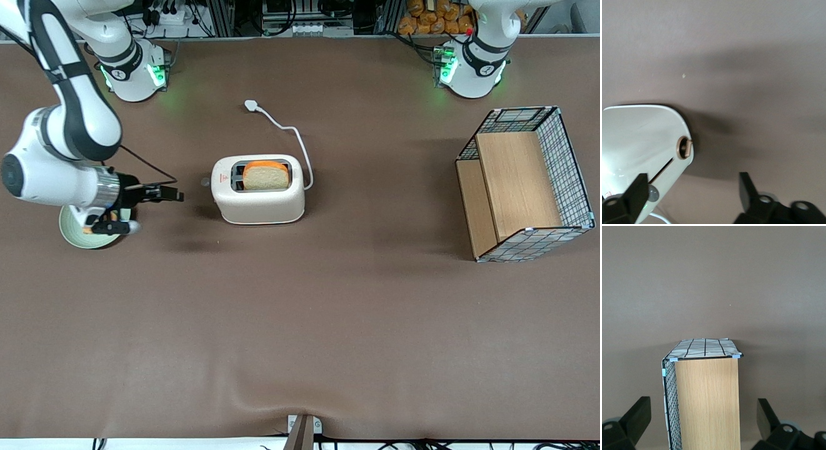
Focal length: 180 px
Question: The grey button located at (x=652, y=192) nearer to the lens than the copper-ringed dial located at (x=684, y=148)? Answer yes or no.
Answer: Yes.

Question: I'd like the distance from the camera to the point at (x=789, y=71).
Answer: Around 0.235 meters.

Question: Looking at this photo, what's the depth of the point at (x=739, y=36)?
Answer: Around 0.241 meters.

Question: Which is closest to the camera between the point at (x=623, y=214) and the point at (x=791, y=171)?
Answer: The point at (x=623, y=214).

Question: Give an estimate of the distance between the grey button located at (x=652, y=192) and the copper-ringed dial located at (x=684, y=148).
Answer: Around 0.100 meters.

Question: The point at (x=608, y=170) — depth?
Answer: Around 0.202 meters.

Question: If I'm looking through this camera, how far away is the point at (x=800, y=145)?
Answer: Around 0.270 meters.

